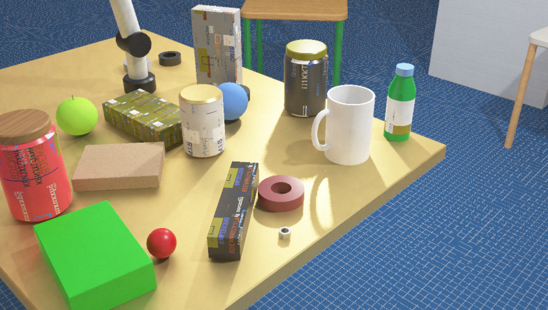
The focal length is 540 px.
Is pixel (231, 169) at less than 37 cm from the camera? (yes/no)

No.

Which of pixel (455, 229) or pixel (55, 227) is the shorter distance from the camera? Reply in plain English.

Measured from the camera, the closer of pixel (455, 229) and pixel (55, 227) is pixel (55, 227).

How far away from the viewer does the box at (234, 212) sit? Reply in plain English.

In camera coordinates, the box at (234, 212) has a depth of 75 cm.

Camera-to-pixel (193, 231) range? Reply in plain English.

Pixel (193, 231) sits 77 cm from the camera.

Please compute the straight-line distance between pixel (55, 227) and the box at (234, 212). Reply in plain English.

The vector from pixel (55, 227) to the box at (234, 212) has a length of 24 cm.

